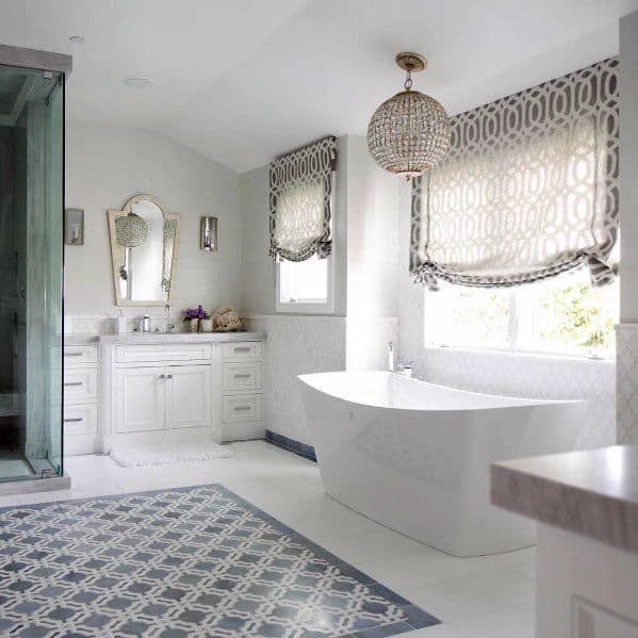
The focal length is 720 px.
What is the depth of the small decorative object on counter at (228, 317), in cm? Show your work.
Edge pixels: (210, 317), (241, 317)
True size ≈ 27.8 cm
Size in pixels = 241 - 210 = 31 px
Distance = focal length * true size / size in pixels = 720 * 27.8 / 31 = 645.7 cm
